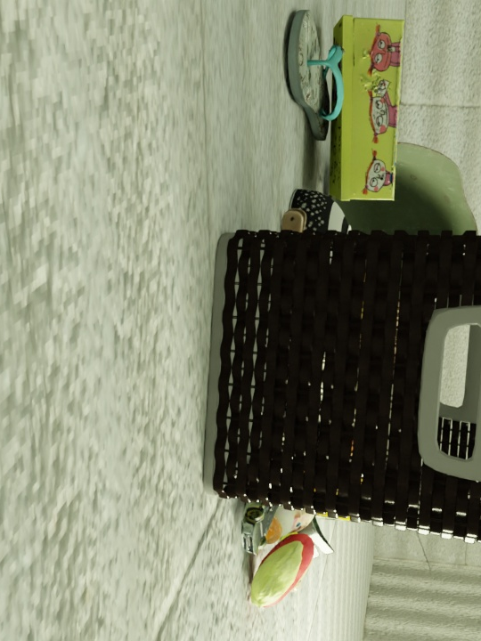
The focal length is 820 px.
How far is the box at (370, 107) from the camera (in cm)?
103.9
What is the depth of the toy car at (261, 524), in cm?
81.8
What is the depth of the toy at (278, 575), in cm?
89.4
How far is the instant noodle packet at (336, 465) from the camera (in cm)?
135.0
